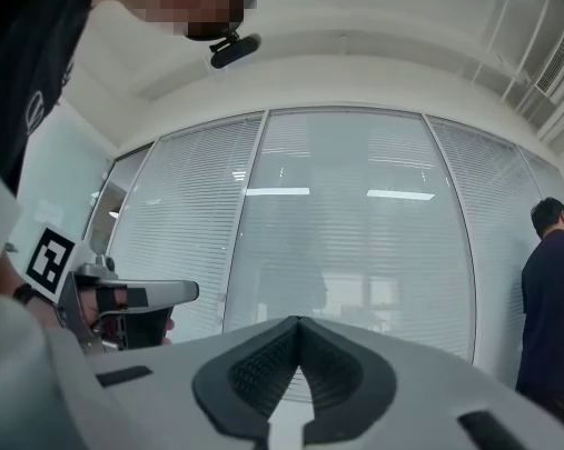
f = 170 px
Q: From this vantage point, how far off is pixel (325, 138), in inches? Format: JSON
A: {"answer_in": 35.7}
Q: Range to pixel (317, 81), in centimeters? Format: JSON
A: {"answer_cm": 117.7}
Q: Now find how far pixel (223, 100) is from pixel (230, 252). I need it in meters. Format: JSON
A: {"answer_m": 1.392}
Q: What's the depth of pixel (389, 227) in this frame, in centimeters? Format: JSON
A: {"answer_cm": 63.6}
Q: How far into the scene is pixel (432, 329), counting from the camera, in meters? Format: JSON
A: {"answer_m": 0.437}
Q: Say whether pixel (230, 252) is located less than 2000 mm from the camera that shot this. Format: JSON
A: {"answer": true}
